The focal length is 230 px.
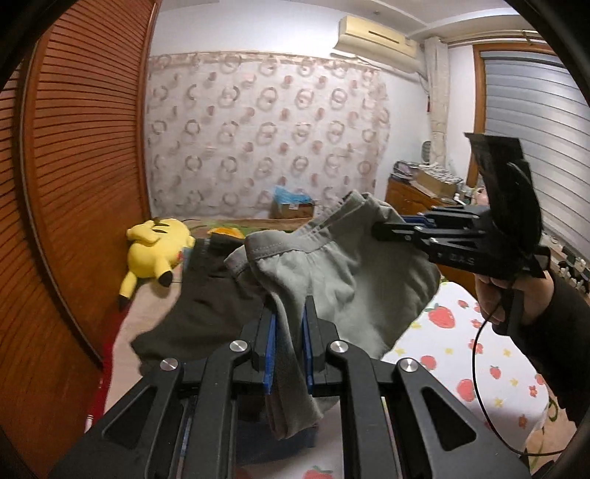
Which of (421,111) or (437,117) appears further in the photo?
(421,111)

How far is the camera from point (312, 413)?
0.348 ft

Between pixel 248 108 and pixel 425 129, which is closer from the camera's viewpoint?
pixel 248 108

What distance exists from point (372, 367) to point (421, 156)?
8.371ft

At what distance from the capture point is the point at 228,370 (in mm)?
63

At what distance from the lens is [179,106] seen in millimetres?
1474

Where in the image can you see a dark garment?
(199, 306)

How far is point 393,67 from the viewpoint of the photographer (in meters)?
1.526

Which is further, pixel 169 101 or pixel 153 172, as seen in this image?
pixel 153 172

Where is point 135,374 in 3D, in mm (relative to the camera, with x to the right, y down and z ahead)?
(-383, 310, 414)

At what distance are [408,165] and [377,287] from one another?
2.115m

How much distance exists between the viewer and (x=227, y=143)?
1717mm

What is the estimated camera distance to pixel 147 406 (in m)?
0.047

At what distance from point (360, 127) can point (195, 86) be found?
57.75 inches

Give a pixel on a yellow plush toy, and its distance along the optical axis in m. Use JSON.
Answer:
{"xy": [155, 250], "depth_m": 0.755}

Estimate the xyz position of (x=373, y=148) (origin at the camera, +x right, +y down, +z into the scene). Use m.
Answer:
(0.781, -0.935, 1.894)

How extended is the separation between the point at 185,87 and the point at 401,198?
2150 mm

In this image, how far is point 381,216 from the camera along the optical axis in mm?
194

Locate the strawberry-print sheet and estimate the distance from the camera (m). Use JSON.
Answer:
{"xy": [461, 353], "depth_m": 0.303}

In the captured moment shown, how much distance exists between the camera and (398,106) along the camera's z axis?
1735mm

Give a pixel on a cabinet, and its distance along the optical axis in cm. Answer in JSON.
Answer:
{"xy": [416, 191], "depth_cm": 172.7}

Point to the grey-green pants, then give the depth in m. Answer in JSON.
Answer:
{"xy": [343, 280], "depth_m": 0.175}
